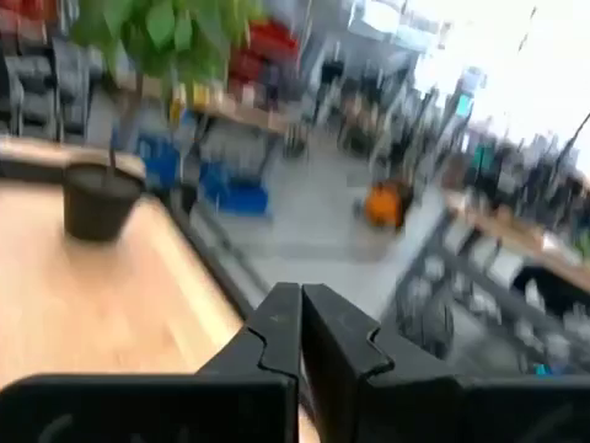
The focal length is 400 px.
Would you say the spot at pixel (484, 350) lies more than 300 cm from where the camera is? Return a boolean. False
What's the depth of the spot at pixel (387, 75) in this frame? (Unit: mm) 4378 mm.
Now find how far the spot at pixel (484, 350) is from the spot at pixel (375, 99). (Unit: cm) 298.1 cm.
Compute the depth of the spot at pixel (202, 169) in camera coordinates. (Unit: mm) 3214 mm.
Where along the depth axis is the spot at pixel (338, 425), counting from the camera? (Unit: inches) 2.7 in.
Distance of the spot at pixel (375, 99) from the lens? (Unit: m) 4.451 m.
